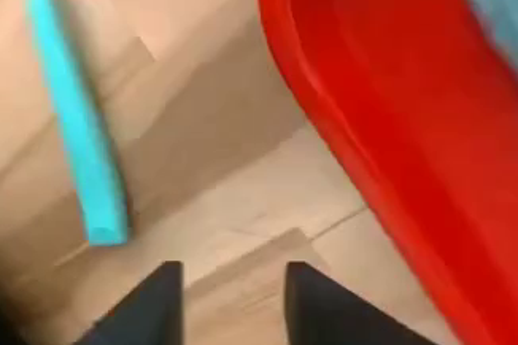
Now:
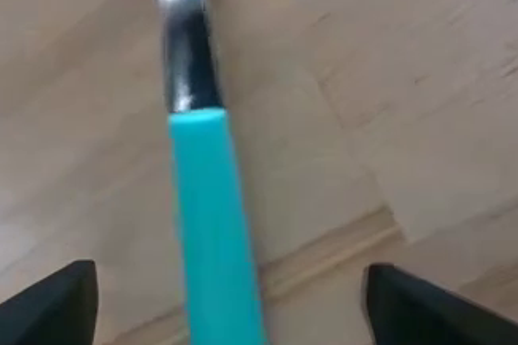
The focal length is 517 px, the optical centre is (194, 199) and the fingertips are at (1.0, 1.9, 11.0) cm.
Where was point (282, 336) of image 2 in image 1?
[113, 119]
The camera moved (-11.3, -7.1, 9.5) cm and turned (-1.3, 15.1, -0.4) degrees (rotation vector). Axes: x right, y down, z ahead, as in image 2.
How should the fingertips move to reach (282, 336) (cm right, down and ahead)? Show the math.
In image 1: (113, 119)
Lens distortion: small
With the camera's turn undone = (113, 119) rotated by (1.3, -15.1, 0.4) degrees = (-36, 99)
Disparity in x = -36 - 282 = -318 px
Pixels from centre = -36 - 194 = -230 px
Depth = (focal length * move right - pixels from centre * move ahead) / disparity = (517 * (-11.3) - (-230) * 9.5) / (-318) = (-5842.1 - (-2185)) / (-318) = -3657.1 / (-318) = 11.5 cm
Right of the camera = (x - centre x) * depth / focal length = (282 - 194) * 11.5 / 517 = 2.0 cm
Down from the camera = (y - centre y) * depth / focal length = (336 - 199) * 11.5 / 517 = 3.0 cm
From the fingertips = (right, down, depth) - fingertips = (2.0, 3.0, 11.5) - (1.0, 1.9, 11.0) = (1.0, 1.1, 0.5) cm
Would closing now pinch that exact spot? maybe
